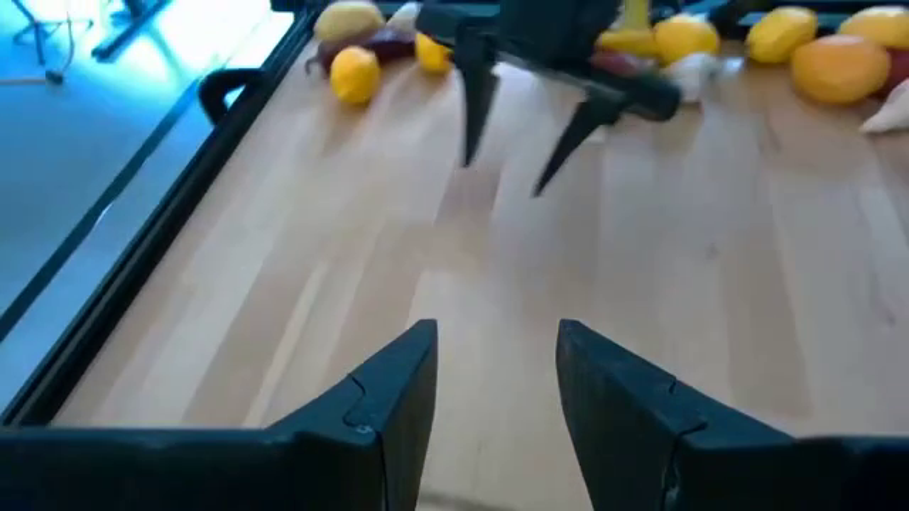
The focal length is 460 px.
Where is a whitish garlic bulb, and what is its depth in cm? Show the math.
Position in the image: (692, 71)
Edges: (684, 57), (705, 87)
Apparent size = √((705 − 684)² + (87 − 57)²) = 37 px
True size ≈ 3.7 cm
Distance from the camera = focal length × true size / apparent size = 460 × 3.7 / 37 = 46.0 cm
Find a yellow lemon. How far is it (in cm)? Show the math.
Position in the image: (355, 75)
Edges: (355, 47), (355, 104)
Apparent size = 104 − 47 = 57 px
True size ≈ 6.0 cm
Distance from the camera = focal length × true size / apparent size = 460 × 6.0 / 57 = 48.4 cm
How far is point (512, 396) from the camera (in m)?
0.320
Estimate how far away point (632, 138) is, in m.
0.450
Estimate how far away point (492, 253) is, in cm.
38.8
